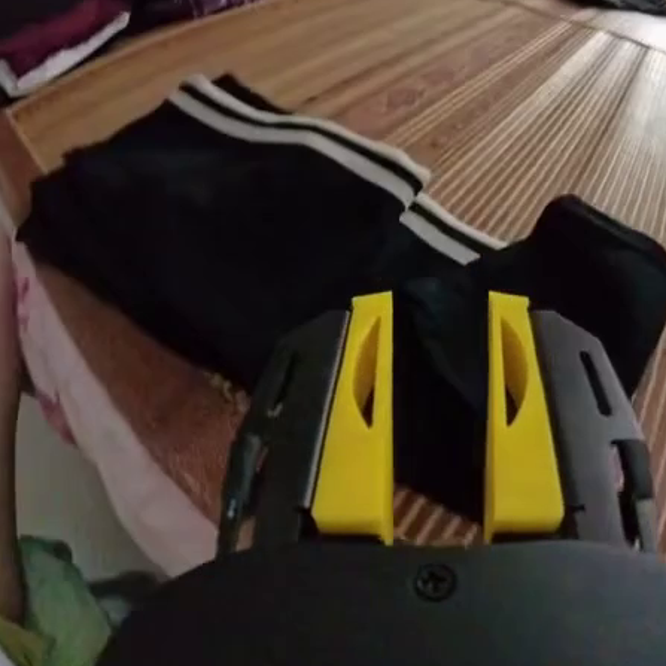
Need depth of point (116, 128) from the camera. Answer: approx. 528mm
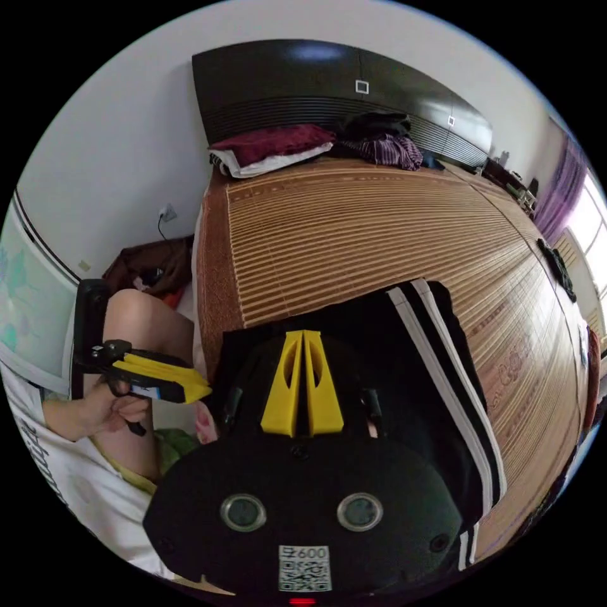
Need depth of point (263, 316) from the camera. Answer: approx. 223mm
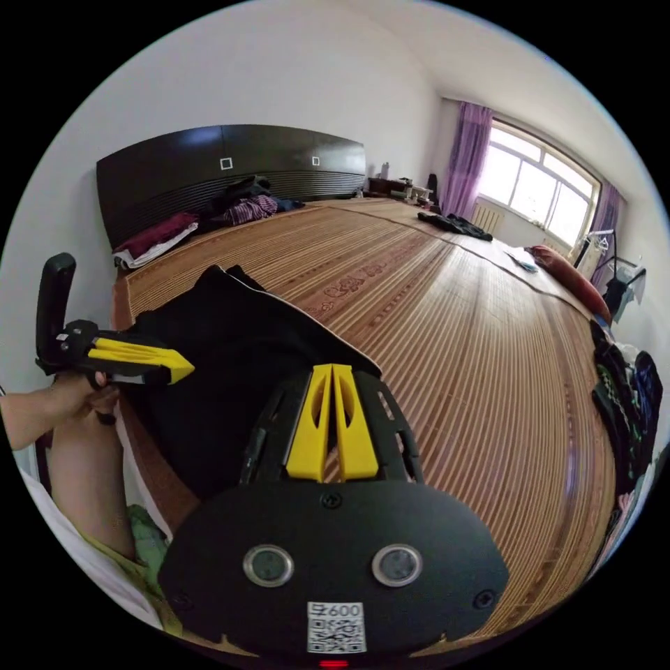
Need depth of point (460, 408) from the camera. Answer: approx. 235mm
